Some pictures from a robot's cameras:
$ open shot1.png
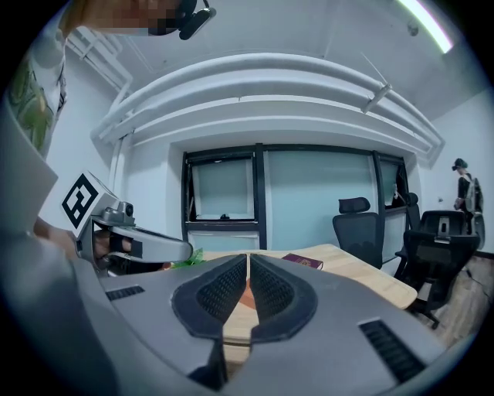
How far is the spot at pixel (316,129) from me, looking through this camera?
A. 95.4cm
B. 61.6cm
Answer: A
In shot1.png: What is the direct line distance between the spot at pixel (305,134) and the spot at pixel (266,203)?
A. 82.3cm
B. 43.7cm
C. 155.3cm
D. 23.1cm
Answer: A
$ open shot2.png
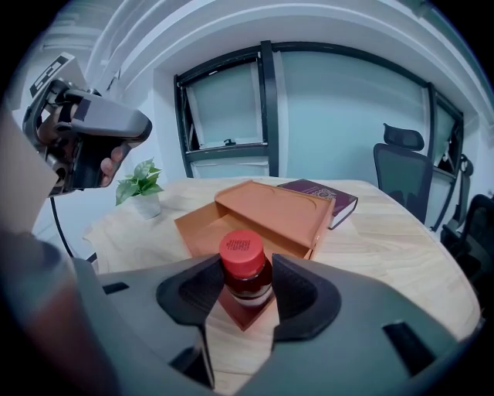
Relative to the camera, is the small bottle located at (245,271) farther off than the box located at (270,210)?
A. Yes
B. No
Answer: B
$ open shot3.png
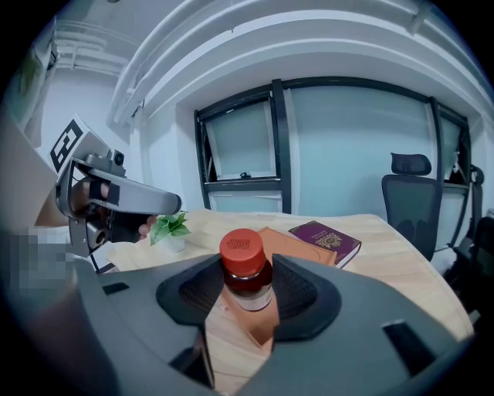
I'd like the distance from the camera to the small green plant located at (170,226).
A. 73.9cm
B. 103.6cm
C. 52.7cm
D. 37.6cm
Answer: D
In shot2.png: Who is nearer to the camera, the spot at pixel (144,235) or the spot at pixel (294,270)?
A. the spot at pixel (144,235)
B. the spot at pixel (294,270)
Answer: B
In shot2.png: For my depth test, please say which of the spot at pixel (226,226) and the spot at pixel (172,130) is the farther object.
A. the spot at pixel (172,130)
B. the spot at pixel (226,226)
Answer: A
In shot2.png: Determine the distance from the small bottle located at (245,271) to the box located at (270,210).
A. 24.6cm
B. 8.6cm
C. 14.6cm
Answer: C
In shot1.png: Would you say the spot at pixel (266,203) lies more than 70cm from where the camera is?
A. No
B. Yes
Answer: B
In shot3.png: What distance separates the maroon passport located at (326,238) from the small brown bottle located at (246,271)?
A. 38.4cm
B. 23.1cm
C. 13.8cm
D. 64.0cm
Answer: A
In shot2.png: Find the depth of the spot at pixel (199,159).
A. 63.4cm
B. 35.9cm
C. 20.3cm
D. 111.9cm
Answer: D
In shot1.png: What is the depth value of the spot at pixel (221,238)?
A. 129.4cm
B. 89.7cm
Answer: A
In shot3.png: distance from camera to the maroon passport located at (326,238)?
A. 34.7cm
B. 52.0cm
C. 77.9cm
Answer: A
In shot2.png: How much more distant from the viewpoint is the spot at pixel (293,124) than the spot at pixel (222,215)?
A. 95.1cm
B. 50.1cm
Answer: B
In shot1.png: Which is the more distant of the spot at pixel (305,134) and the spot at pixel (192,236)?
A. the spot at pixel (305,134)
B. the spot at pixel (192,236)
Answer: B
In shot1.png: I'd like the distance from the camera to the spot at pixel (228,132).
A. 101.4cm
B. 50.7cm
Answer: A
